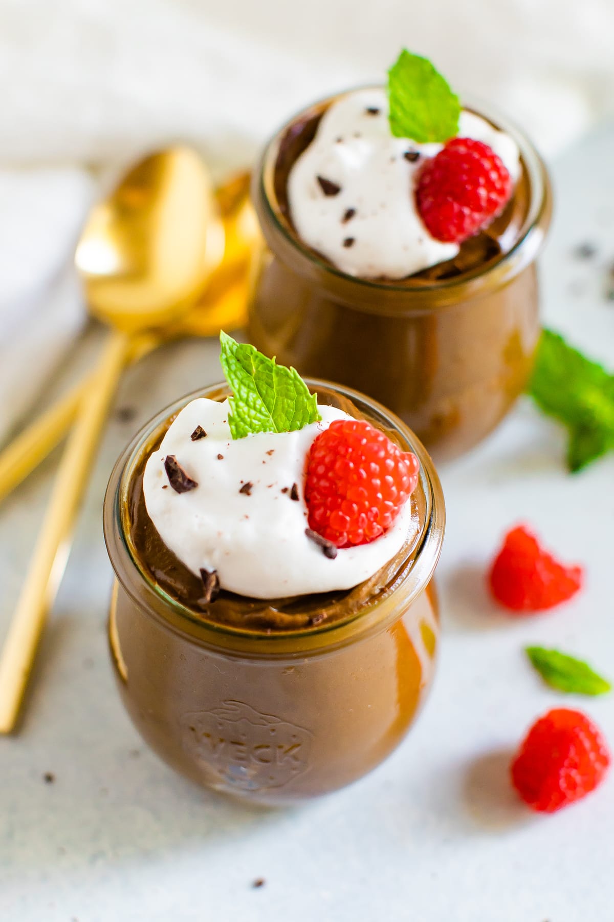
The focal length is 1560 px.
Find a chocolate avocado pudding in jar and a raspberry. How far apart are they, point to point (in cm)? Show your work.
Chocolate avocado pudding in jar: pixel (273, 582), depth ≈ 29.1 cm
Raspberry: pixel (356, 482), depth ≈ 28.9 cm
Offset across the image ≈ 2.4 cm
Depth offset = 29.1 − 28.9 = 0.2 cm
Distance = √(offset across the image² + depth offset²) = √(2.4² + 0.2²) = 2.4 cm
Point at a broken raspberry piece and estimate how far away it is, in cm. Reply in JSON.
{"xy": [530, 575], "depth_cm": 39.9}
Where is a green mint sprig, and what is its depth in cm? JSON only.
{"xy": [263, 392], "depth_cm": 30.5}
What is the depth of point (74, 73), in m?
0.490
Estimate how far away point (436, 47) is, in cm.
51.8
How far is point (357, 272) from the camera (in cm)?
35.8
